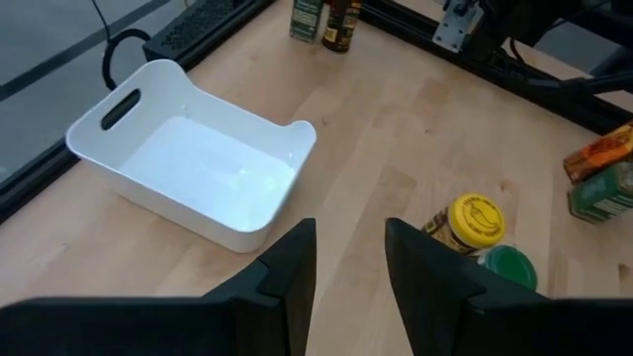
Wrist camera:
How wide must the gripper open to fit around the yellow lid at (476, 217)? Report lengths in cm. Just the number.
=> 4.8
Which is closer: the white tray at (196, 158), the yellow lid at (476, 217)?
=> yellow lid
